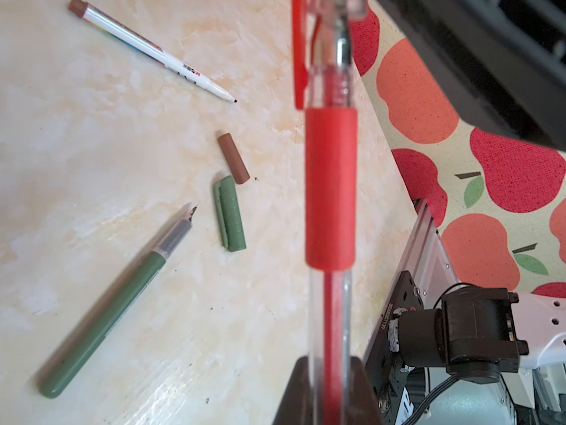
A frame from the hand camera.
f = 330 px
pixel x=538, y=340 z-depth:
31.6 centimeters
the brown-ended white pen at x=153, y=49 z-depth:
25.6 centimeters
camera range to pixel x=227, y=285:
27.5 centimeters
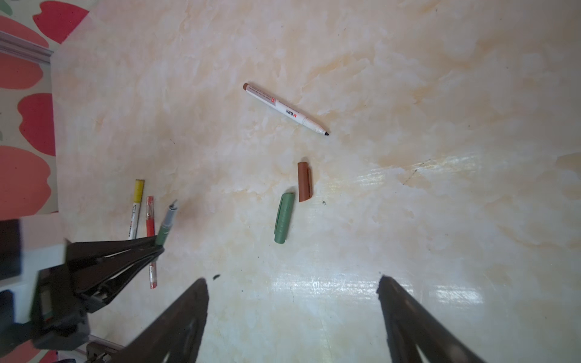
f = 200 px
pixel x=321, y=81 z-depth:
22.8 centimeters
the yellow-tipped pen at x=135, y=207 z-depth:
37.7 centimeters
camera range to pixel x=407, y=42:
19.1 centimeters
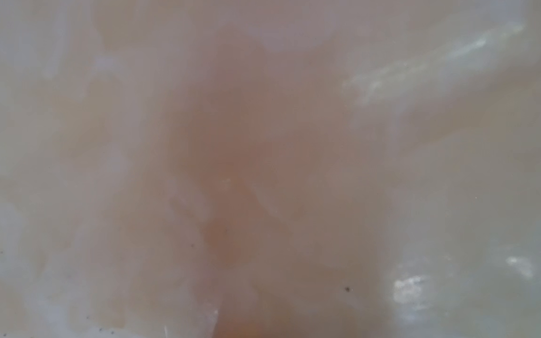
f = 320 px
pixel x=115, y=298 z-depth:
9.1 centimeters
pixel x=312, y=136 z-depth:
7.5 centimeters
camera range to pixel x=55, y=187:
8.5 centimeters
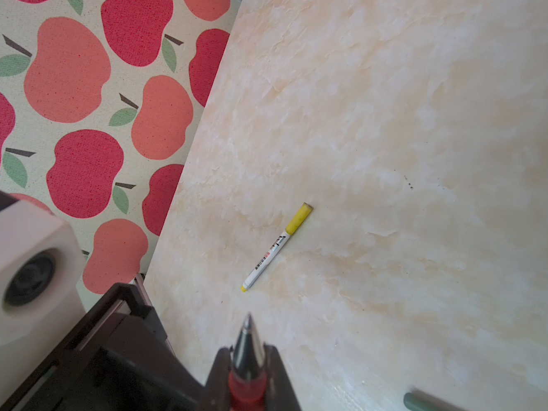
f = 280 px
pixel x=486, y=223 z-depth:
21.4 centimeters
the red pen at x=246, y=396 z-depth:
7.0 centimeters
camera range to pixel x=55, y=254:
8.9 centimeters
